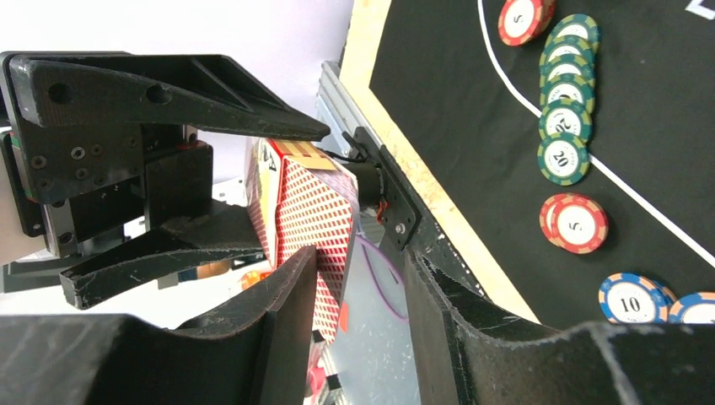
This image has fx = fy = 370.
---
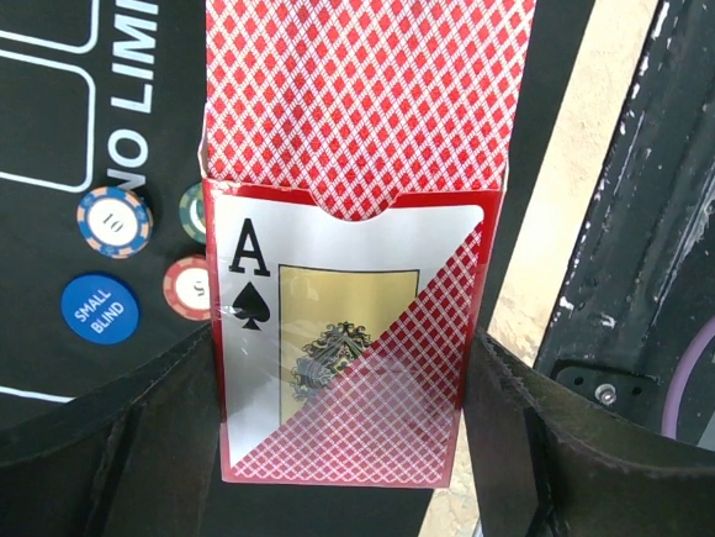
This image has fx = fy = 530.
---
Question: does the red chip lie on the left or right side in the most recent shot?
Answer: Left

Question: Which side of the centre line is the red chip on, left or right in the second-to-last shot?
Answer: Right

